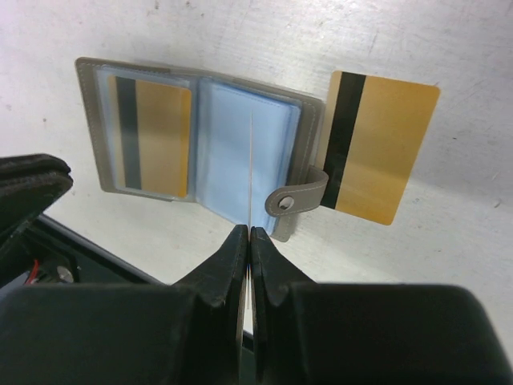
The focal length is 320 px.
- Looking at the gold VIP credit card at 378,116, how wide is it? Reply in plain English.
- To grasp the gold VIP credit card at 378,116, the gripper must open about 5.3 cm.
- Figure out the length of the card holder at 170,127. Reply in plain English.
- The physical length of the card holder at 170,127 comes to roughly 16.4 cm.
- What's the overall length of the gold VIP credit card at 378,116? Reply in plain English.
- Taking its longest dimension, the gold VIP credit card at 378,116 measures about 8.3 cm.
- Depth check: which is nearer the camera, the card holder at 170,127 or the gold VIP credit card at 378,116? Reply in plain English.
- In the depth comparison of the card holder at 170,127 and the gold VIP credit card at 378,116, the closer one is the gold VIP credit card.
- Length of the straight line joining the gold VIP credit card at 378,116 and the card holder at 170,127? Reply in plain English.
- The actual distance between the gold VIP credit card at 378,116 and the card holder at 170,127 is close to 13.0 cm.
